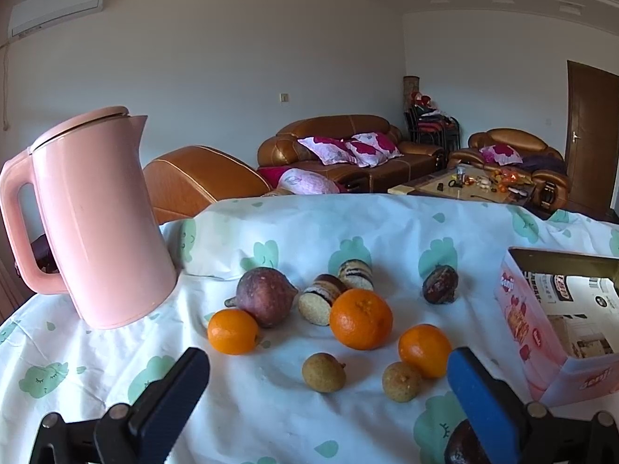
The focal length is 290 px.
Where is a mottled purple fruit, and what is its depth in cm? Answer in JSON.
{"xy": [266, 295], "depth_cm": 21.9}
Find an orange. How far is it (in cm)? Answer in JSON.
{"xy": [360, 314], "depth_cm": 19.8}
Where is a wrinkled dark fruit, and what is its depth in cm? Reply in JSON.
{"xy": [466, 458], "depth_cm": 10.5}
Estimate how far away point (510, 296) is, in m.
0.218
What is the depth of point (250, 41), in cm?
196.0
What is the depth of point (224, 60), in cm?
188.6
